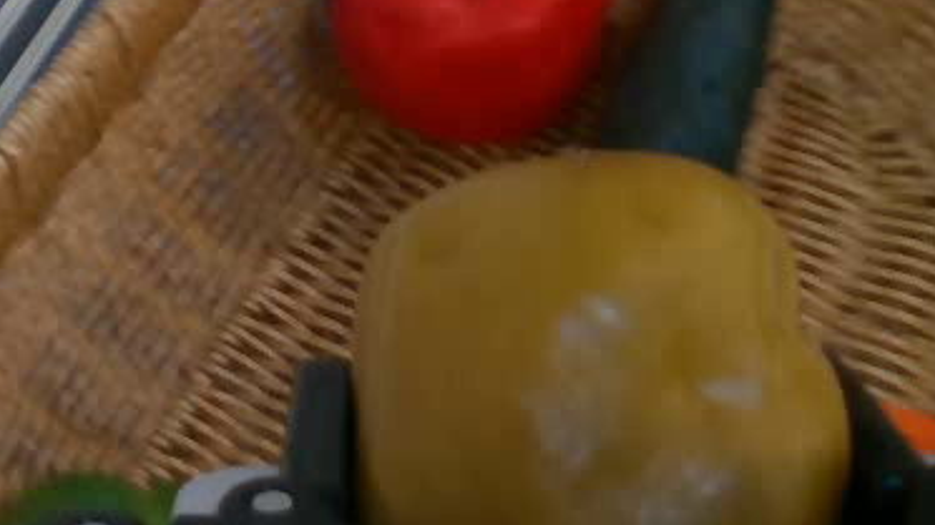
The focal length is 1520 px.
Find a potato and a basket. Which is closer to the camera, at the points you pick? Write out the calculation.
Potato: pixel (581, 418), depth: about 14.7 cm
Basket: pixel (56, 217), depth: about 35.7 cm
Compare the depths: 14.7 < 35.7
Closer to the camera: potato
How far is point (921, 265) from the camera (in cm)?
37.8
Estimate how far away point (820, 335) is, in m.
0.371
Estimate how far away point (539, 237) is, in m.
0.160
